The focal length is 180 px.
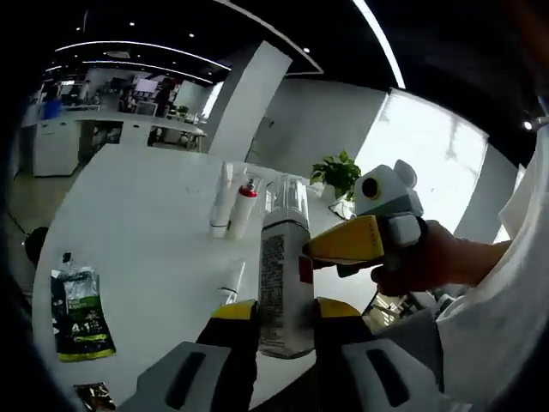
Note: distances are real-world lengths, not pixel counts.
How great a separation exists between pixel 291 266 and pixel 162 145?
446.2 centimetres

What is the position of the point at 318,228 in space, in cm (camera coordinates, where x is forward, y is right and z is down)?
(73.1, 14.5, 4.8)

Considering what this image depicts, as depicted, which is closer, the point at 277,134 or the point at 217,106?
the point at 217,106

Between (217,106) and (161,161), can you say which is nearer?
(161,161)

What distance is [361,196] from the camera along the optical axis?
7.72 inches

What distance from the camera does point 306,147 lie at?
288.1cm

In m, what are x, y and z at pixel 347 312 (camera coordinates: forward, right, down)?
(0.083, 0.035, 0.051)

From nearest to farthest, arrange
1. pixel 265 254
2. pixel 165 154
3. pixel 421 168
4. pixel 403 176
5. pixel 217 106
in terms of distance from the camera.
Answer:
pixel 265 254, pixel 403 176, pixel 165 154, pixel 421 168, pixel 217 106

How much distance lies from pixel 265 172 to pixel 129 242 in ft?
3.59

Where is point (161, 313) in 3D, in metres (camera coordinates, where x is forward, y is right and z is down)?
(0.190, -0.175, 0.139)

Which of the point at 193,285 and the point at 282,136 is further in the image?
the point at 282,136

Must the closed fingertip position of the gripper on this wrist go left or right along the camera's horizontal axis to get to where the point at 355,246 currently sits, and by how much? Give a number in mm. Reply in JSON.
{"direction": "right", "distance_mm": 44}

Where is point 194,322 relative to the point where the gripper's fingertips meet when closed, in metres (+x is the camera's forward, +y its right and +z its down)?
(0.084, -0.127, 0.103)

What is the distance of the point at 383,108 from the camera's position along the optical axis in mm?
2089

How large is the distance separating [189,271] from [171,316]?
0.10 m

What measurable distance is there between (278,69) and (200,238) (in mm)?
3062

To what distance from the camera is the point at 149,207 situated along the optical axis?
37.8 cm

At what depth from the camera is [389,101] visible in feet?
6.57

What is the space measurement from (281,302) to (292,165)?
3.12 metres

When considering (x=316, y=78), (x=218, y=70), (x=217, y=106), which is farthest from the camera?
(x=218, y=70)

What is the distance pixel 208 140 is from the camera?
8.132 feet

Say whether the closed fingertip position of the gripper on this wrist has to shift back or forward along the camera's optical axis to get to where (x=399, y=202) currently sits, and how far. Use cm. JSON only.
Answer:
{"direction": "forward", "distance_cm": 3.3}

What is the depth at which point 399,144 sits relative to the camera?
2.01 m

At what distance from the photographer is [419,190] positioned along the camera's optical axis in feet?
6.18

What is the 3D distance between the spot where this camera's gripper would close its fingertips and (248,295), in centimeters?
20.9

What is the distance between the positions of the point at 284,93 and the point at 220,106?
1544 millimetres

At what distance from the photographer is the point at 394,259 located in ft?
0.52
